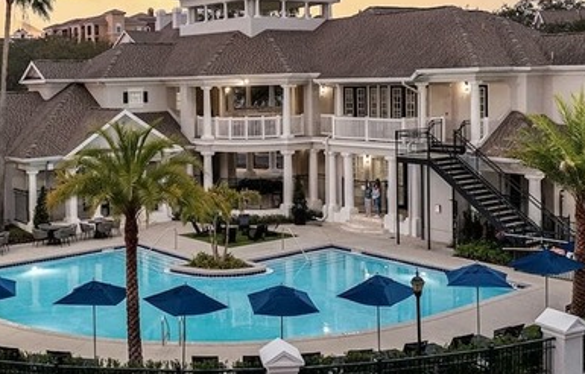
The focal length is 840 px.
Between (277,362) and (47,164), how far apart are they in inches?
918

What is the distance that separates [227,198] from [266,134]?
10.8m

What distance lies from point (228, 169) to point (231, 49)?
584 centimetres

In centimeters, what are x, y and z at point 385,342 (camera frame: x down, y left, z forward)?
(361, -213, 1978)

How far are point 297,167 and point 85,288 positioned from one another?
23.6 m

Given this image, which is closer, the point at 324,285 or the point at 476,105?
the point at 324,285

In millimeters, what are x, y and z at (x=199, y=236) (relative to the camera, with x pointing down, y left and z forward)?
(1972, 3697, 33273)

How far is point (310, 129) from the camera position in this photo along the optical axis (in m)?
38.1

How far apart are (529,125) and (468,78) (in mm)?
2738

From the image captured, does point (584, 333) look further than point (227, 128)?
No

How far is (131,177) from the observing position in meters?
16.7

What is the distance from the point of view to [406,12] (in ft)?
126

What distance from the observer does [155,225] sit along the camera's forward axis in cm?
3598

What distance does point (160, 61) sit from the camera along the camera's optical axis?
40815 mm

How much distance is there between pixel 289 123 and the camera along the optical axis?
122 feet

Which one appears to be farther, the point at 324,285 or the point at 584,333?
the point at 324,285

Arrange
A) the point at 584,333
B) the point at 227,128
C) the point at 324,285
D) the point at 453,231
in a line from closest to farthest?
1. the point at 584,333
2. the point at 324,285
3. the point at 453,231
4. the point at 227,128

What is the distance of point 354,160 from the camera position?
37320mm

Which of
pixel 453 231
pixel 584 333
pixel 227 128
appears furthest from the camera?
pixel 227 128

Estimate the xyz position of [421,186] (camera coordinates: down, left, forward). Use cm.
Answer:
(-3, -489, 3254)

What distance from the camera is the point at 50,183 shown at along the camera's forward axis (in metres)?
34.9

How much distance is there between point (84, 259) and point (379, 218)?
12.3m

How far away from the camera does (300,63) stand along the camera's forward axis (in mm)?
38181
